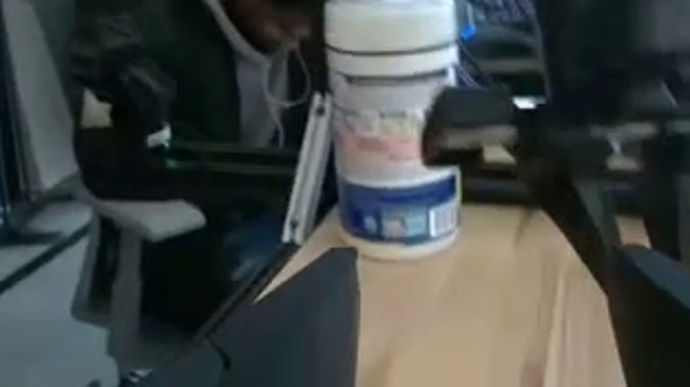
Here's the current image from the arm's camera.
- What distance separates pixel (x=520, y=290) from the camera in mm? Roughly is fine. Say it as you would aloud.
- five hundred forty-eight millimetres
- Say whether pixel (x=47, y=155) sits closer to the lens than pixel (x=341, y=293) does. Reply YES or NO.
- NO
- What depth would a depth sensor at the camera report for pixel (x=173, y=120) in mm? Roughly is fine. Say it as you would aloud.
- eight hundred thirty-eight millimetres
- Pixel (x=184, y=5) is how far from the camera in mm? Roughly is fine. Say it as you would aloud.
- one thousand one hundred twenty-one millimetres
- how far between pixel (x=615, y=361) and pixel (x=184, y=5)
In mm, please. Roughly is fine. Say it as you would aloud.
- eight hundred eighty-one millimetres
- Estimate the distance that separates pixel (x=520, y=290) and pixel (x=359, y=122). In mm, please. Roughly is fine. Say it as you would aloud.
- one hundred eighty-two millimetres
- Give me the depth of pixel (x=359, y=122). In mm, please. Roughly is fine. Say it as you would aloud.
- five hundred sixty-eight millimetres
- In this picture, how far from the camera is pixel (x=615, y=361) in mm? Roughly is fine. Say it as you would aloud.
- four hundred sixty-one millimetres
